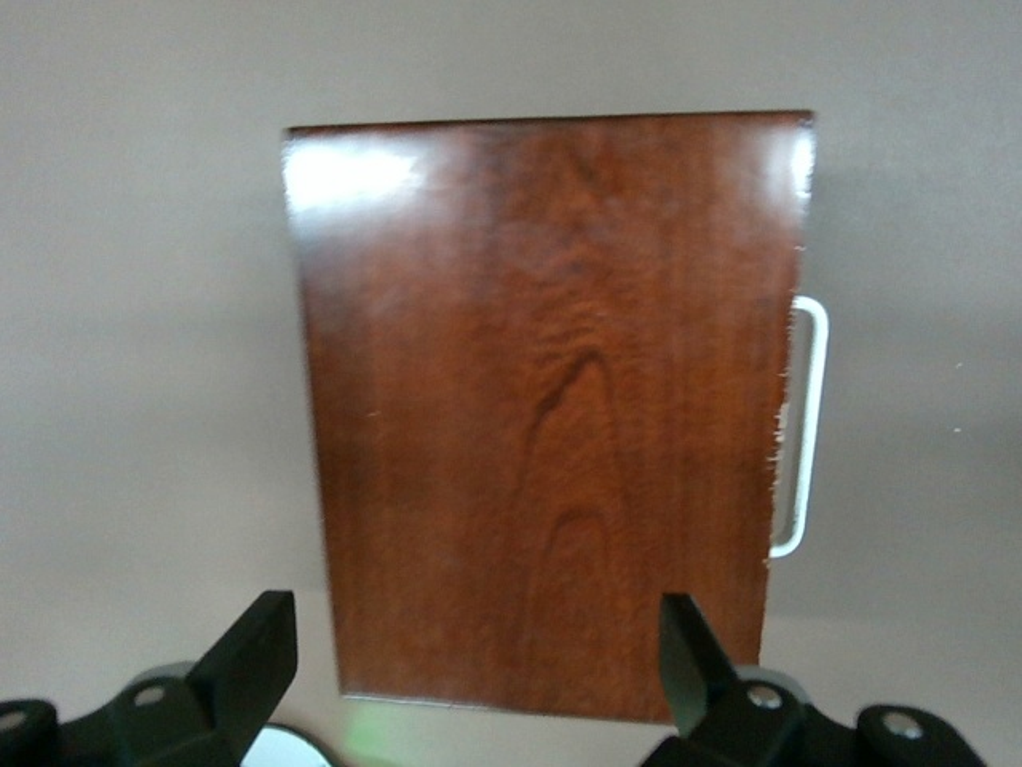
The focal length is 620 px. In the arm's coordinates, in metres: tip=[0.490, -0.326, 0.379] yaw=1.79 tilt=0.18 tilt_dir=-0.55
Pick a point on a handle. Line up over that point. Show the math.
Handle: pixel (805, 427)
Where the gripper would land: (538, 433)
Offset right in the image ≈ 0.210 m
Offset up in the image ≈ -0.054 m
Image right, in the arm's axes = (cos(yaw), sin(yaw)) = (cos(1.79), sin(1.79)) = (-0.217, 0.976)
Image up, in the arm's axes = (-sin(yaw), cos(yaw)) = (-0.976, -0.217)
Move = offset right × image right + offset up × image up = 0.210 × (-0.217, 0.976) + (-0.054) × (-0.976, -0.217) = (0.007, 0.217) m
New position = tip + move = (0.490, -0.326) + (0.007, 0.217) = (0.497, -0.109) m
Length of the move = √(0.007² + 0.217²) = 0.217 m
Lined up to begin with (within 0.02 m)? 0.217 ≥ 0.02, so no
